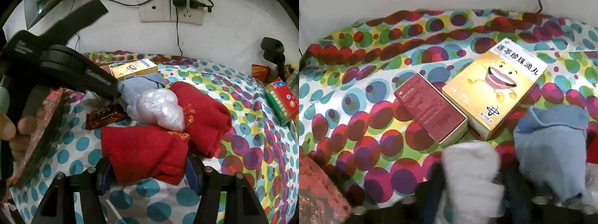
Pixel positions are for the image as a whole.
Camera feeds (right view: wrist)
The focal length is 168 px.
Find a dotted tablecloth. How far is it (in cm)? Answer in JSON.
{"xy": [348, 103], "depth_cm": 14.6}
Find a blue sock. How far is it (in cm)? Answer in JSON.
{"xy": [553, 147], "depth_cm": 10.1}
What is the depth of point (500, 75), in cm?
13.2
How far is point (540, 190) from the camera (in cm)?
9.8
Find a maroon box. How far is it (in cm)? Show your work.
Location: (430, 109)
Opposite edges: (419, 123), (445, 97)
Span in pixels = sqrt((445 - 419)**2 + (123 - 97)**2) = 37 px
Real span ~ 2.8 cm
Depth = focal length * real span / span in pixels = 168 * 2.8 / 37 = 12.7 cm
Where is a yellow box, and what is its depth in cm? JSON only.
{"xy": [496, 84], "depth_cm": 12.9}
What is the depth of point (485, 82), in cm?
13.0
